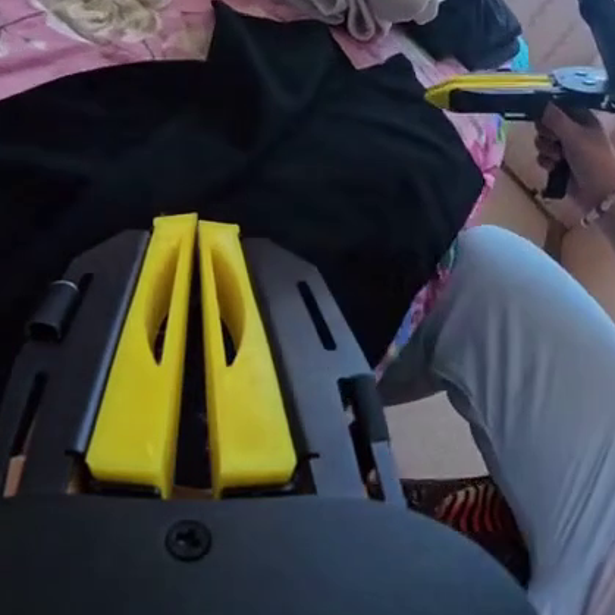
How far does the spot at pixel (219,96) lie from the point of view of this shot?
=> The spot at pixel (219,96) sits about 373 mm away.
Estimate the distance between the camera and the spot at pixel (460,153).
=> Its depth is about 574 mm.
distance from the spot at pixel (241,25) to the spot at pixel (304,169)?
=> Somewhere around 188 mm.
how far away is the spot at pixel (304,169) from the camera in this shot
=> 402 mm.
